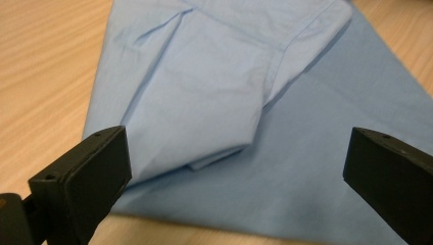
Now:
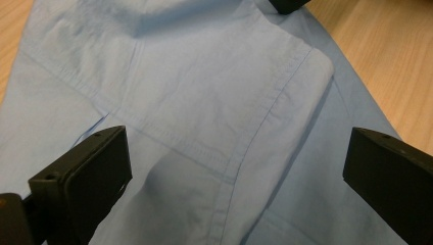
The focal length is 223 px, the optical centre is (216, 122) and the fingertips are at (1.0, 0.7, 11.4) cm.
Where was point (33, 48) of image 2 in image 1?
out of view
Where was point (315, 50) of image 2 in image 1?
[341, 0]
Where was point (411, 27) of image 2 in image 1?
[407, 6]
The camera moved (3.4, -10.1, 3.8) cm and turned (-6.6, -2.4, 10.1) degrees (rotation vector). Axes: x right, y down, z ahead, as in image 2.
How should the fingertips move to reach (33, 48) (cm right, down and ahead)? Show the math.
Match in image 1: out of view, so can't triangulate
Estimated depth: about 16.2 cm
Right of the camera: about -13.5 cm
Down from the camera: about -5.5 cm
Offset = (right, down, depth) - fingertips = (-13.5, -5.5, 16.2) - (1.0, 0.7, 11.4) = (-14.5, -6.2, 4.8) cm
Is that point where the fingertips would close? no
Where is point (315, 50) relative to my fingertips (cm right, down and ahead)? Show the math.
Match in image 1: (341, 0)
Lens distortion: small
Without the rotation = (341, 0) rotated by (6.6, 2.4, -10.1) degrees = (336, -63)
Parallax in y = -63 - 50 = -113 px
Pixels from centre = -63 - 122 = -185 px
Depth = (focal length * move down - pixels from centre * move ahead) / parallax = (223 * (-10.1) - (-185) * 3.8) / (-113) = (-2252.3 - (-703)) / (-113) = -1549.3 / (-113) = 13.7 cm
Right of the camera = (x - centre x) * depth / focal length = (315 - 216) * 13.7 / 223 = 6.1 cm
Down from the camera = (y - centre y) * depth / focal length = (50 - 122) * 13.7 / 223 = -4.4 cm
Offset = (right, down, depth) - fingertips = (6.1, -4.4, 13.7) - (1.0, 0.7, 11.4) = (5.1, -5.1, 2.3) cm
Is that point where the fingertips would close? no
